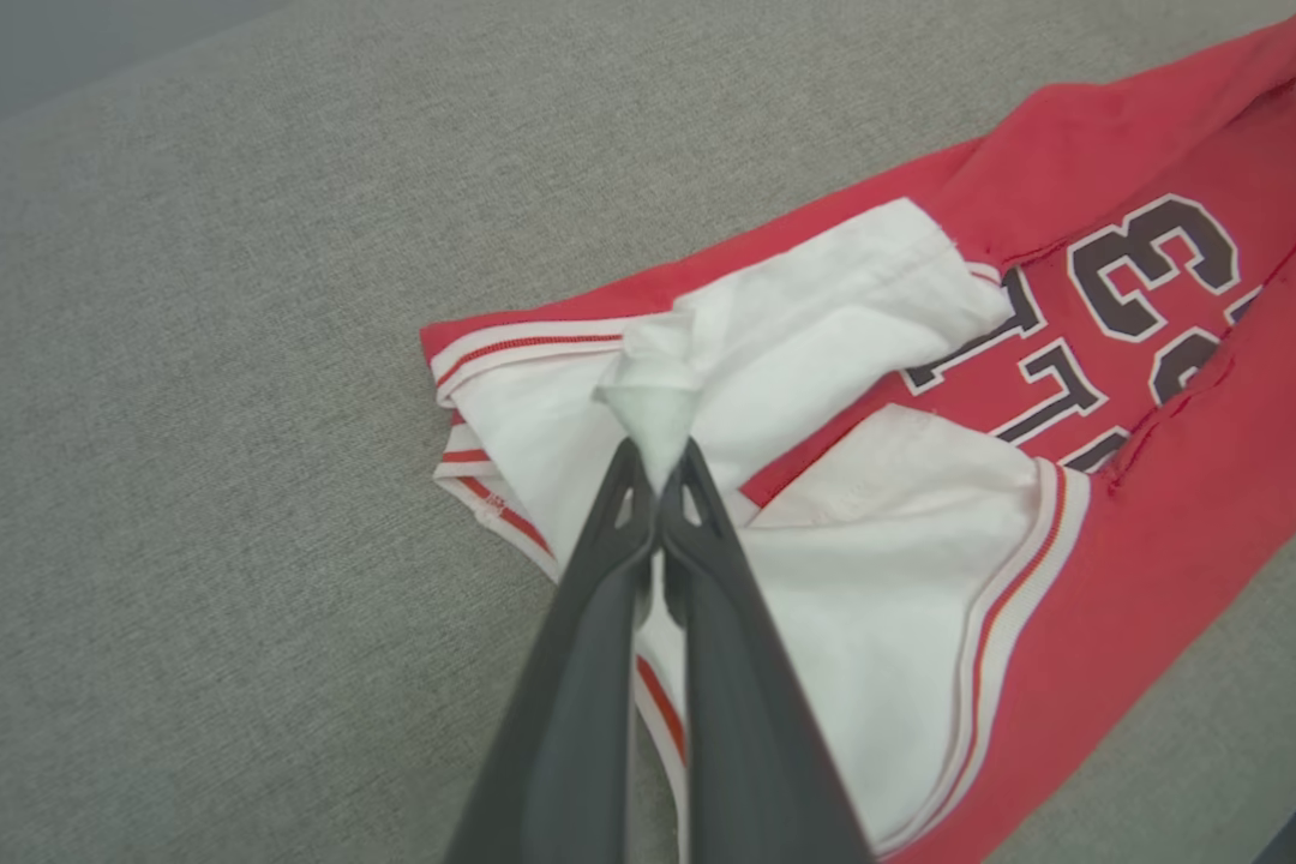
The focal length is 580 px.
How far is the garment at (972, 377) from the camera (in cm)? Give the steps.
Real size ~ 20.0 cm
Opposite edges: (892, 169), (1108, 729)
Size in pixels = sqrt((1108 - 892)**2 + (729 - 169)**2) = 600 px
Depth = focal length * real size / size in pixels = 580 * 20.0 / 600 = 19.3 cm
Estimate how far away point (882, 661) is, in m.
0.16
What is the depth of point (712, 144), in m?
0.23
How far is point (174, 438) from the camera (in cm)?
17.8
